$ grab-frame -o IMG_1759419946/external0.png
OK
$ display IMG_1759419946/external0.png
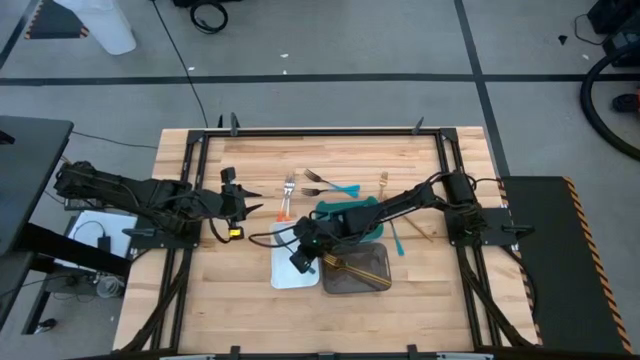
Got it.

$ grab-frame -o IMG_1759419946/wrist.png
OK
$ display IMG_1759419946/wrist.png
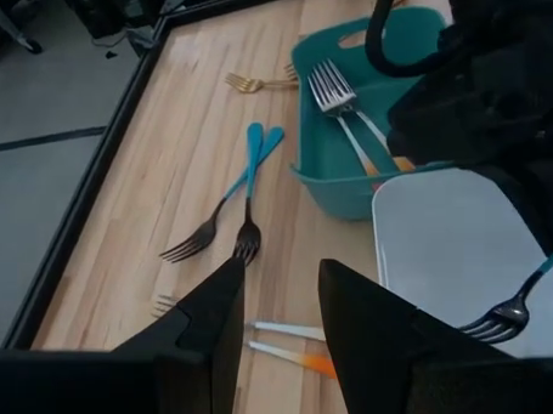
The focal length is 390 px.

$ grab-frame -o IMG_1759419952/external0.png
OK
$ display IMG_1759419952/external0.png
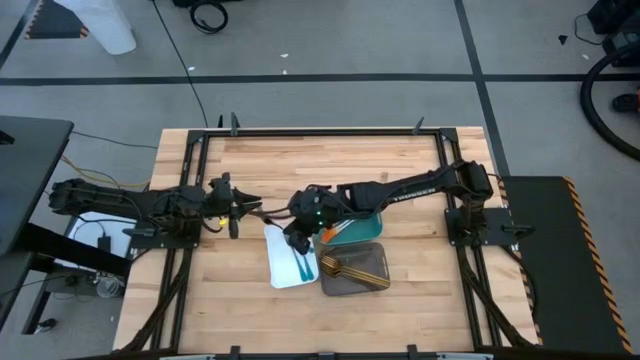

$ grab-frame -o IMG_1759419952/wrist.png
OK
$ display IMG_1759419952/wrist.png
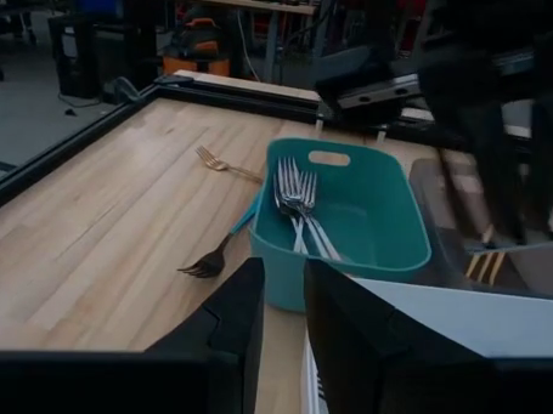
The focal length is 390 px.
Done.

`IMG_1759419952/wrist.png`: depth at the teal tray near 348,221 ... 47 cm
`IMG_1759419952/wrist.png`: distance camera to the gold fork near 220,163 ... 55 cm
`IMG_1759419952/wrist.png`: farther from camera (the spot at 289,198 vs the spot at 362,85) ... The spot at 289,198
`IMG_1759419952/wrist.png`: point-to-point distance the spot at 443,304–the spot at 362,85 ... 16 cm
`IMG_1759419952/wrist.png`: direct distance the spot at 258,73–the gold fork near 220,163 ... 273 cm
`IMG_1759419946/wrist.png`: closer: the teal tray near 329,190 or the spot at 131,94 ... The teal tray near 329,190
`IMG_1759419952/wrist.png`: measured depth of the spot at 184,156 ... 56 cm
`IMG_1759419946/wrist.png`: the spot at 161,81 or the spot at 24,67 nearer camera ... The spot at 161,81
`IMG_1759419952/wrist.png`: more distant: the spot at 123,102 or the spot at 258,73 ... The spot at 258,73
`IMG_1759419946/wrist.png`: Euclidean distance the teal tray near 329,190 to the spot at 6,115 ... 309 cm
